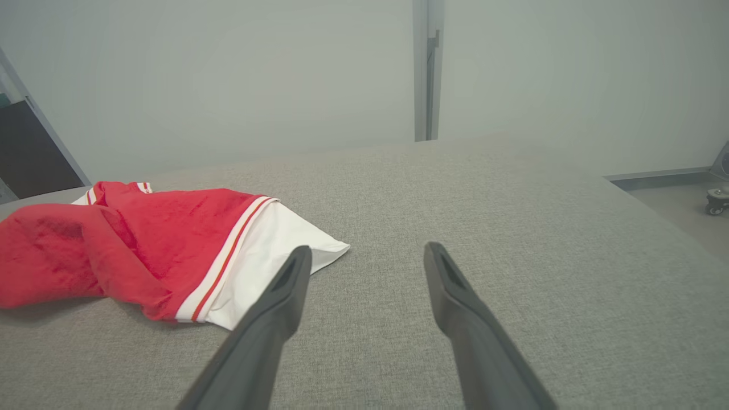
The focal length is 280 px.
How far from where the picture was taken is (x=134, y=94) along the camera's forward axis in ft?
2.19

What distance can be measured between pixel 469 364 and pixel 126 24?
2.912ft

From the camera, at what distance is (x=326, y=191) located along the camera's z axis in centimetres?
33.3

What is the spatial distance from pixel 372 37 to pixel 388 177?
0.46 metres

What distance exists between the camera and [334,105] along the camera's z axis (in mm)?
705

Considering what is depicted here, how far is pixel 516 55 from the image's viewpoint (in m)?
0.65

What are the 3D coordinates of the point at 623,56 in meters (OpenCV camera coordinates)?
(0.637, -0.424, 0.656)

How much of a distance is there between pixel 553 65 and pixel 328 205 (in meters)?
0.72

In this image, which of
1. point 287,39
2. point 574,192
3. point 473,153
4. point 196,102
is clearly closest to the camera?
point 574,192

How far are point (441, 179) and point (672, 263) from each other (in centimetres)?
21.6

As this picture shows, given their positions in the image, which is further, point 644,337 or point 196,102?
point 196,102

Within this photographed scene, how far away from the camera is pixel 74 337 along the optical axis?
203mm

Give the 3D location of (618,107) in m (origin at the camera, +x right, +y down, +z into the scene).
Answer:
(0.686, -0.329, 0.732)

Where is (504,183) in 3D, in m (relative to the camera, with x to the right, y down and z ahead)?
(0.160, -0.052, 0.320)

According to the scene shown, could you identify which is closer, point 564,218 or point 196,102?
point 564,218

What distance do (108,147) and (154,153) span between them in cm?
12.2

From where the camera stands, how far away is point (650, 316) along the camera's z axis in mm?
180

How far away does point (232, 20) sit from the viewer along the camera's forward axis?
0.59 m

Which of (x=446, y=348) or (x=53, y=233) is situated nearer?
(x=446, y=348)

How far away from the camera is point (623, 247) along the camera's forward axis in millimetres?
229

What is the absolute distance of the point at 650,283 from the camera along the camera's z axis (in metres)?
0.20

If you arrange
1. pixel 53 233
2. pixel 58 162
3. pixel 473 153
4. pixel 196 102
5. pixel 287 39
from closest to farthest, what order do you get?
pixel 53 233, pixel 473 153, pixel 287 39, pixel 196 102, pixel 58 162

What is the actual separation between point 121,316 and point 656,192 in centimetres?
146.0
